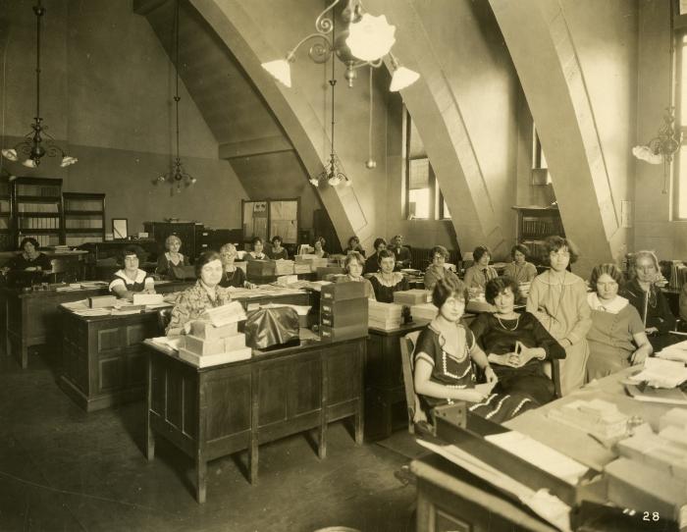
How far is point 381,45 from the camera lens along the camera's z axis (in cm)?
343

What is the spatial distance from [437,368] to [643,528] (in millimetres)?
1926

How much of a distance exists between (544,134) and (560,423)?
7.31 metres

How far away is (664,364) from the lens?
307 cm

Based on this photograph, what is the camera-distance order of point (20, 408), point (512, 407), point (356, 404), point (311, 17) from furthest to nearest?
point (311, 17), point (20, 408), point (356, 404), point (512, 407)

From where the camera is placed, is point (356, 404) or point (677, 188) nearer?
point (356, 404)

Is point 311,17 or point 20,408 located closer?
point 20,408

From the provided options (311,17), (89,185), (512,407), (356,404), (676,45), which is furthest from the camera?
(89,185)

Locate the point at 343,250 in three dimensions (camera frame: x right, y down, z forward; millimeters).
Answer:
(-12, -363, 13711)

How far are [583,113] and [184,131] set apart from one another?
1080cm

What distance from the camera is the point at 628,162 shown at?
9531 mm

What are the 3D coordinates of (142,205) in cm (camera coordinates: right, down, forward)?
(-527, -158, 1509)

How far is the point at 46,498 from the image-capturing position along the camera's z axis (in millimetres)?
3566

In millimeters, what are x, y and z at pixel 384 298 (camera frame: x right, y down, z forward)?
(453, 366, 6395)

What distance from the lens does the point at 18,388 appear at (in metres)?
5.83

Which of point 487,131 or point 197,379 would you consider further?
point 487,131

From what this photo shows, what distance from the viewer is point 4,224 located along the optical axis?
1240 centimetres

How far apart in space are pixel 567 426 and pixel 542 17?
6.78 meters

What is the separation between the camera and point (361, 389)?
4438 millimetres

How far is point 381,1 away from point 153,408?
7304mm

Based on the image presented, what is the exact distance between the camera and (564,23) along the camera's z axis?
25.9 feet

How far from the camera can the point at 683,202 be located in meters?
9.36

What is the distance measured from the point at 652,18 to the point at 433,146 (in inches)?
158
